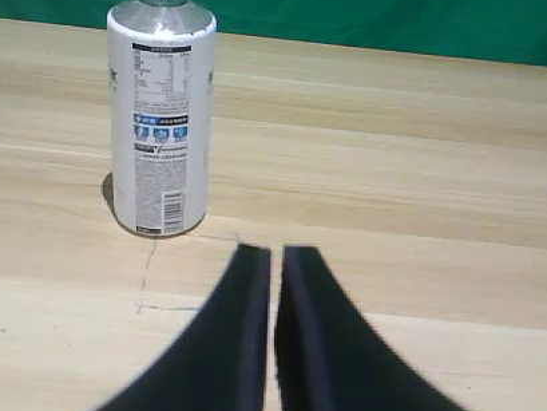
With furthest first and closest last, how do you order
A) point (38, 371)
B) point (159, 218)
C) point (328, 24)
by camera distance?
point (328, 24) → point (159, 218) → point (38, 371)

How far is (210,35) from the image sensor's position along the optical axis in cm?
38.5

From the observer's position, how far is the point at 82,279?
423 millimetres

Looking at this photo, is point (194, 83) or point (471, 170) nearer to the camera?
point (194, 83)

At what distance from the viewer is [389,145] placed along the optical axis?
23.02 inches

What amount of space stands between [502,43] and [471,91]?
1.120ft

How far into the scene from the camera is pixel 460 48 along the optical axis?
0.986 meters

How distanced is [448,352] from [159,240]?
201 mm

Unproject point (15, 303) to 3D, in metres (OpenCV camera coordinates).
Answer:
(-0.154, 0.058, 0.402)

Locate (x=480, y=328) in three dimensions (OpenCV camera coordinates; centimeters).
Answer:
(13.0, 7.7, 42.3)

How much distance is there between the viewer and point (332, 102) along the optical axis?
639 millimetres

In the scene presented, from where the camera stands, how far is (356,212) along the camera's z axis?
1.653ft

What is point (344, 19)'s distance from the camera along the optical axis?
983mm

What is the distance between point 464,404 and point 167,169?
0.223 m

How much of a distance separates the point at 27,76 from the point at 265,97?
0.742ft

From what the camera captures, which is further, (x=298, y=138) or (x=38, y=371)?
(x=298, y=138)

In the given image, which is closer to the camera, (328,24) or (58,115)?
(58,115)

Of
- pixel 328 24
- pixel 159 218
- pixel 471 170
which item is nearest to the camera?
pixel 159 218

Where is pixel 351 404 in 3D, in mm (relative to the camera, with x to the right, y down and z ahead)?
(8, 21, 72)

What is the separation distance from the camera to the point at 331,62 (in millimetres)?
710

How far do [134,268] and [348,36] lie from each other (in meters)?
0.672

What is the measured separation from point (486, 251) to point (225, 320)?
0.424 metres

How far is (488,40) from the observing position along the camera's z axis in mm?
975
